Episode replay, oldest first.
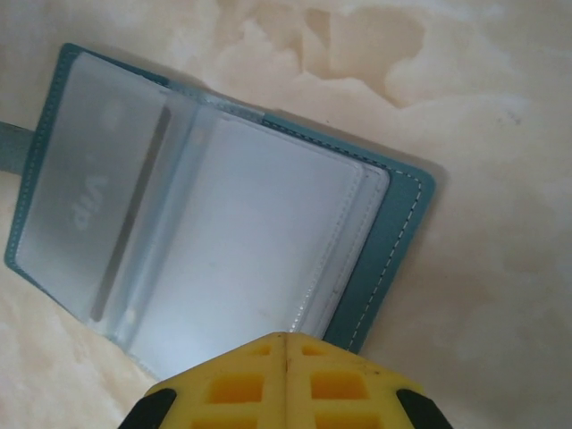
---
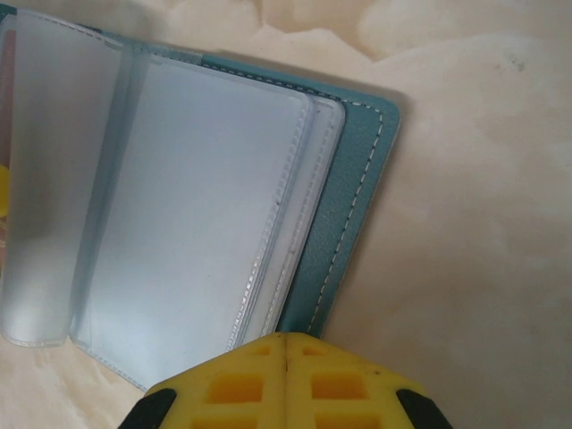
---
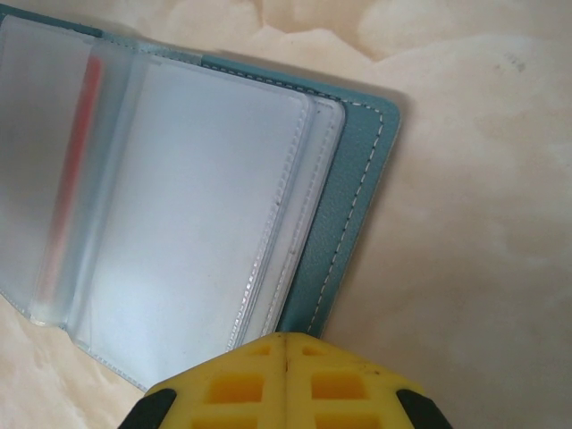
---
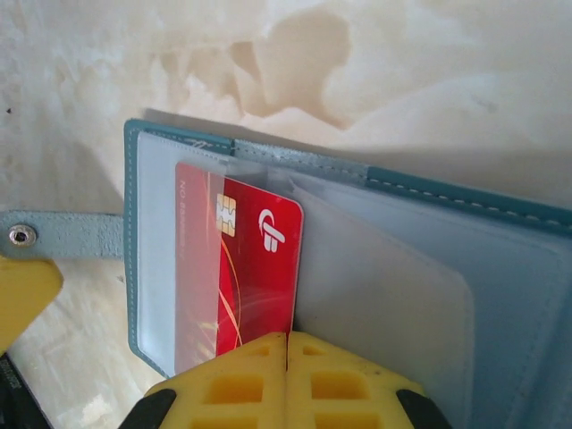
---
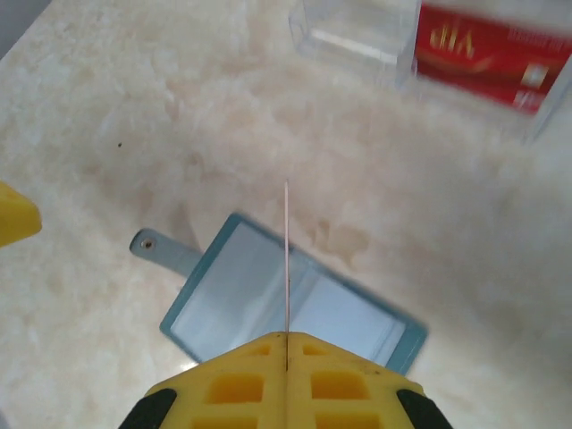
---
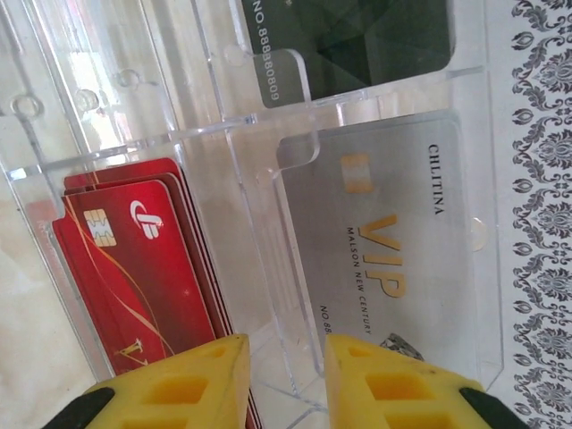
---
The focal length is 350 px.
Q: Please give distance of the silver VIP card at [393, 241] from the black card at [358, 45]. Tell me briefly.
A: Best guess: 2.0 in.
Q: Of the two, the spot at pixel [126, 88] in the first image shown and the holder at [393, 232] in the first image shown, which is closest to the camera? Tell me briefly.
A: The closer one is the holder at [393, 232] in the first image shown.
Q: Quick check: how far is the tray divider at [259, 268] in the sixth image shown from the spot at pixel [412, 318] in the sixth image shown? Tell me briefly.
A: I get 3.3 in.
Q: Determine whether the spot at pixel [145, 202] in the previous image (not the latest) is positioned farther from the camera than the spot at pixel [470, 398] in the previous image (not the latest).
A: yes
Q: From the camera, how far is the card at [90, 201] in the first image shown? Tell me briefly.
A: I'd estimate 5.3 in.
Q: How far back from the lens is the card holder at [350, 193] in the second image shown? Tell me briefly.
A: I'd say 3.4 in.
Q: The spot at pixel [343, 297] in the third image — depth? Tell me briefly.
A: 3.6 in.
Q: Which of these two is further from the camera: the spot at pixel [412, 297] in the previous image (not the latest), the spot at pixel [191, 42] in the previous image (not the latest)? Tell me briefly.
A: That would be the spot at pixel [191, 42] in the previous image (not the latest).
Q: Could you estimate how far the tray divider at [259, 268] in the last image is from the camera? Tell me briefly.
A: Somewhere near 6.7 in.
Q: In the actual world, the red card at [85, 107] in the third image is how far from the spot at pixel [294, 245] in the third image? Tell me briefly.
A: Roughly 3.1 in in a straight line.
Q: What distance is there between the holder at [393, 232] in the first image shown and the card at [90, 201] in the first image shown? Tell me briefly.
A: 4.4 in
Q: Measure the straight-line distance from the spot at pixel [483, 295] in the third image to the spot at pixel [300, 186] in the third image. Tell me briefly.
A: The distance is about 1.9 in.
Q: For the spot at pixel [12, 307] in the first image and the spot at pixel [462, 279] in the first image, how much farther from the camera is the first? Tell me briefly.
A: It's 2.6 in deeper.
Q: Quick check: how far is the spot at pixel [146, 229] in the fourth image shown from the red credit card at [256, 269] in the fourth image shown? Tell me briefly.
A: The distance is about 2.4 in.
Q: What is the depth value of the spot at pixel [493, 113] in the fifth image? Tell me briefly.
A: I'd estimate 9.2 in.
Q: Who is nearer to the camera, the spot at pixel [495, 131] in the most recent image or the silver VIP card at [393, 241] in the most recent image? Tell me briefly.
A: I'd say the silver VIP card at [393, 241] in the most recent image.
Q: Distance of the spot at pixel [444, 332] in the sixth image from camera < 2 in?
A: no
